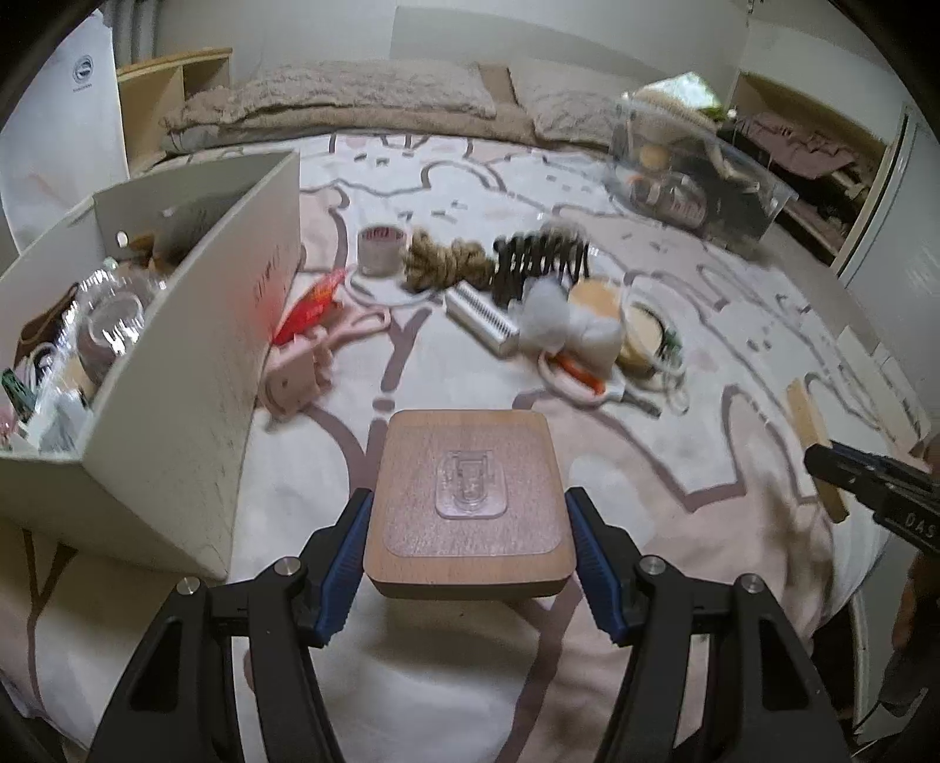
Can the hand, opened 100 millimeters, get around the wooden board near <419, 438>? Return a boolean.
true
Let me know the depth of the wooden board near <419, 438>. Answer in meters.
That's 0.134 meters.
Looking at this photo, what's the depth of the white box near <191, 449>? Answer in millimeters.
Approximately 114 millimeters.
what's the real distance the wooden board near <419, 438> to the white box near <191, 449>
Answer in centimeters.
Best guess: 9.5 centimeters.
